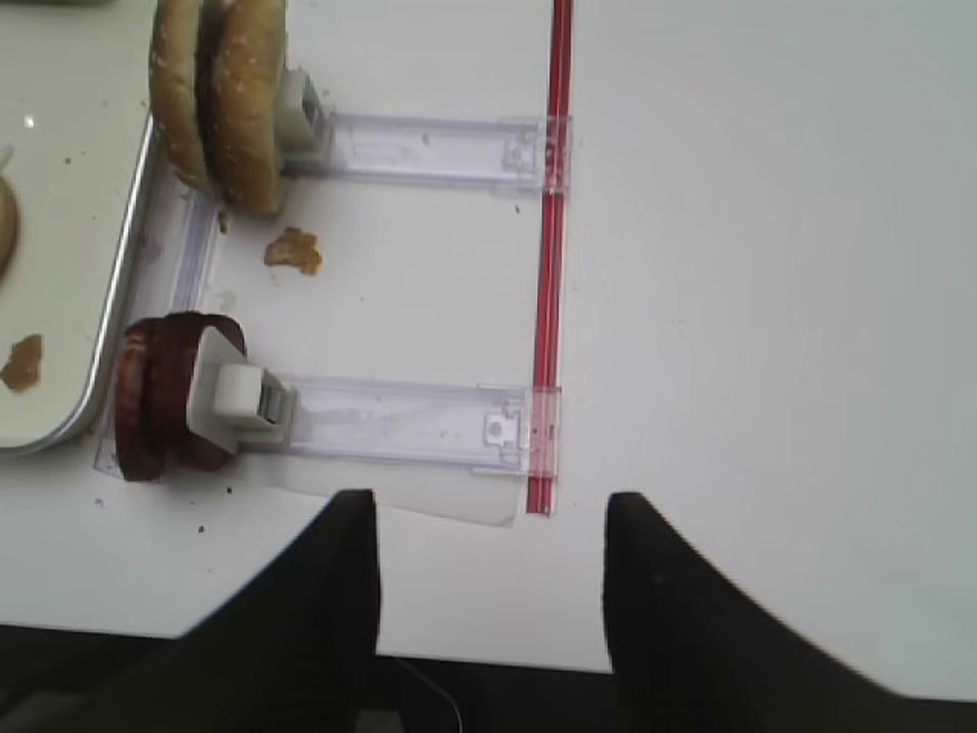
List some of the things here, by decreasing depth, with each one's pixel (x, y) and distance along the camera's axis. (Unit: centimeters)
white tray: [74, 113]; 36.6 cm
clear plastic rail: [512, 154]; 36.0 cm
brown food crumb: [296, 248]; 34.6 cm
bread bun: [8, 202]; 34.4 cm
white tray: [419, 284]; 34.1 cm
brown food crumb: [20, 373]; 32.6 cm
red strip: [539, 500]; 31.1 cm
bread bun: [249, 64]; 28.4 cm
bread bun: [141, 455]; 27.3 cm
bread bun: [185, 41]; 27.3 cm

